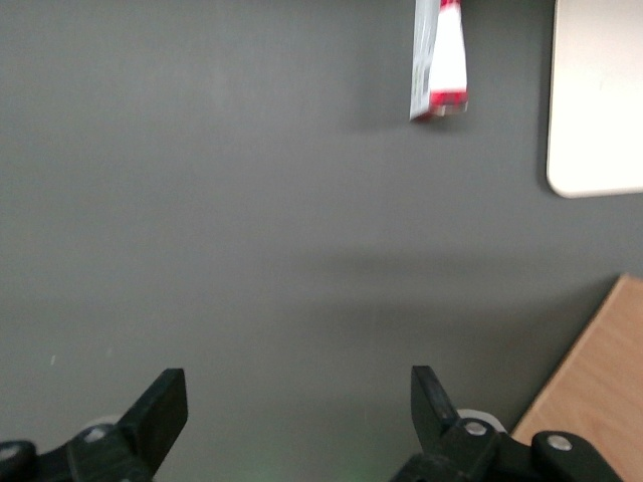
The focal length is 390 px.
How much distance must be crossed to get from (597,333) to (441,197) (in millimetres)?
284

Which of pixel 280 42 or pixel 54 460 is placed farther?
pixel 280 42

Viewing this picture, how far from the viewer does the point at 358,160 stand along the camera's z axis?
0.50 meters

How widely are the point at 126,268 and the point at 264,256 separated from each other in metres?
0.19

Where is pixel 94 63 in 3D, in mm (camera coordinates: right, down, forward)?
(-276, -220, 466)

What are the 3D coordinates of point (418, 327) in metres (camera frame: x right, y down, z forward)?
(0.133, 0.115, 0.550)

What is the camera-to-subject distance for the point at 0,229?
50.8 cm

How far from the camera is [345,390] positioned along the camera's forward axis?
1.870 ft

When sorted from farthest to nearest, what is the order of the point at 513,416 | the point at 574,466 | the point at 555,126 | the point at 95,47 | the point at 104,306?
1. the point at 513,416
2. the point at 104,306
3. the point at 555,126
4. the point at 95,47
5. the point at 574,466

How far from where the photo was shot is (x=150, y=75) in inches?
18.50

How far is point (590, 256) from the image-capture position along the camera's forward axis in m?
0.53

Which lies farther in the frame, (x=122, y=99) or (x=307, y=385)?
(x=307, y=385)

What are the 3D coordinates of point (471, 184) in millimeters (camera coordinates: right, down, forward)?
(193, -81, 508)

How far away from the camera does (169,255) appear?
0.52 metres

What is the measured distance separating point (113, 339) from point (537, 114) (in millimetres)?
644

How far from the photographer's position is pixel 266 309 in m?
0.54

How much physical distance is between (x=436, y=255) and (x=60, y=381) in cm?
56.4

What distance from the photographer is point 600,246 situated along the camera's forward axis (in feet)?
1.74

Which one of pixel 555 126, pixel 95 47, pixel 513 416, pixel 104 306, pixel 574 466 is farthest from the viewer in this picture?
pixel 513 416

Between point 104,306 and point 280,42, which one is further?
point 104,306

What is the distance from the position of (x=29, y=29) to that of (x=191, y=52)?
0.19 m

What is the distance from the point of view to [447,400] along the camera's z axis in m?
0.12

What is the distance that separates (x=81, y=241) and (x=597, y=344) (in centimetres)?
69.9
